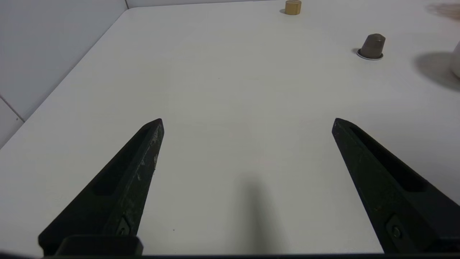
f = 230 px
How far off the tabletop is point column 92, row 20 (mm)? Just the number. 32
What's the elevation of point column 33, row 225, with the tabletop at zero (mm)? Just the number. 0
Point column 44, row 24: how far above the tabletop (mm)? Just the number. 71
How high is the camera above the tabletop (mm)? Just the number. 183
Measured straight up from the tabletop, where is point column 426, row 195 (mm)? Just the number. 113
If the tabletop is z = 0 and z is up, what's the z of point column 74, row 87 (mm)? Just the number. 0
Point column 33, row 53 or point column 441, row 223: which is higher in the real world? point column 441, row 223
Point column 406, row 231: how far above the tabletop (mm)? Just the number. 108
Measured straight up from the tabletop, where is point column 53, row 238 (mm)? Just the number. 122
